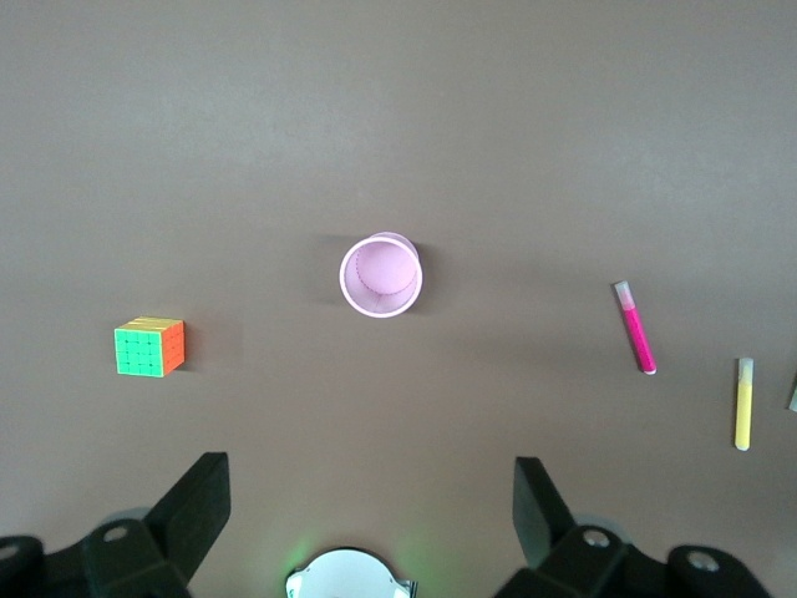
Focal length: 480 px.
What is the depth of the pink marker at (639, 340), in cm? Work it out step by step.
Actual span ≈ 13.0 cm
Edge pixels: (619, 281), (650, 373)
Span in pixels = √((650 − 619)² + (373 − 281)²) = 97 px
Distance = focal length × actual span ÷ span in pixels = 480 × 13.0 ÷ 97 = 64.3 cm
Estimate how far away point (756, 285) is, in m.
0.610
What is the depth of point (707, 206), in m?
0.590
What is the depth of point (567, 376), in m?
0.647
